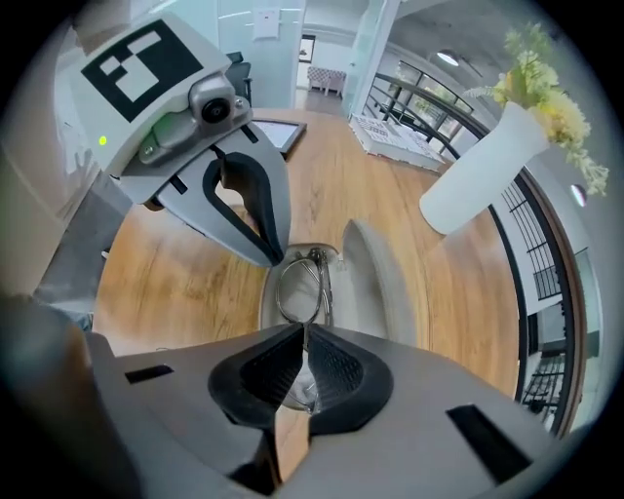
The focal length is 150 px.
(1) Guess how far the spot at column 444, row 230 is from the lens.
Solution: 22 centimeters
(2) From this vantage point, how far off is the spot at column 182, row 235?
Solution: 18 centimeters
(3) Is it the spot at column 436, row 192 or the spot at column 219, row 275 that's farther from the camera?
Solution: the spot at column 436, row 192
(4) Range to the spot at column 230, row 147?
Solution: 9 centimeters
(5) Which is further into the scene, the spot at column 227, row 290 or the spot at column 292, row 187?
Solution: the spot at column 292, row 187
